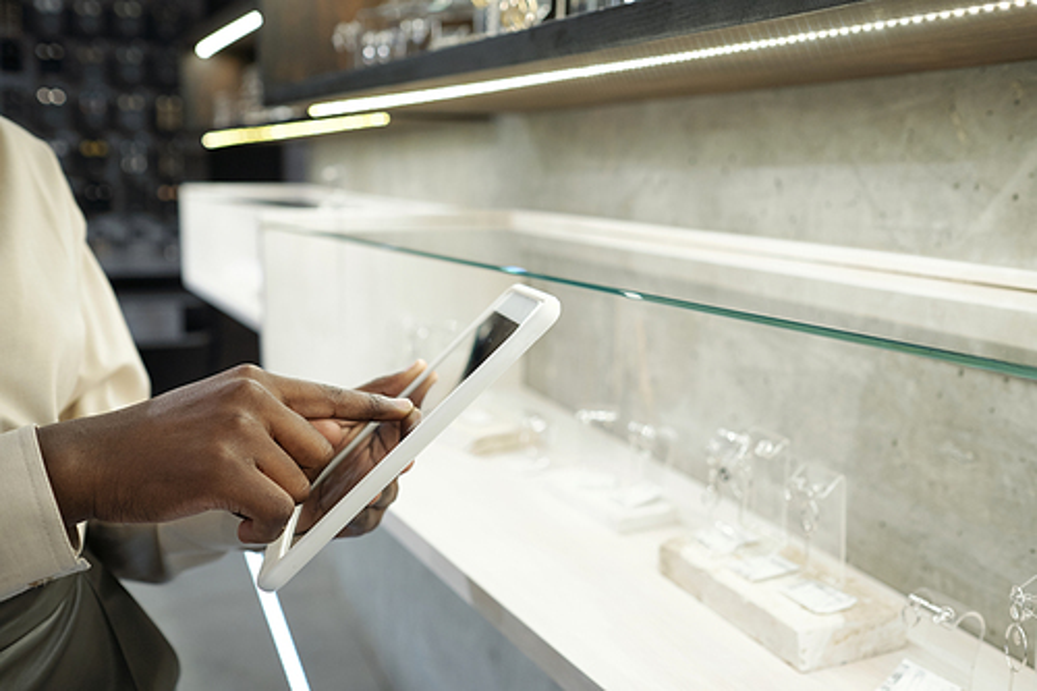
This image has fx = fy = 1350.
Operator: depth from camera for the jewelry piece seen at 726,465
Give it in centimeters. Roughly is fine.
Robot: Close to 113cm.
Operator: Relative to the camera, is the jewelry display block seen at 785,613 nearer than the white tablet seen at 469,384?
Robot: No.
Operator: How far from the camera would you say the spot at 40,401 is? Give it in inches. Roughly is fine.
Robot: 37in.
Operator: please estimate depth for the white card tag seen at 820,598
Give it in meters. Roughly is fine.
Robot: Depth: 0.98m.
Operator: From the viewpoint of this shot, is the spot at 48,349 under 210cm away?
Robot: Yes.
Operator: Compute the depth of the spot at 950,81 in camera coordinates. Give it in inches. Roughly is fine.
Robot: Roughly 42in from the viewpoint.
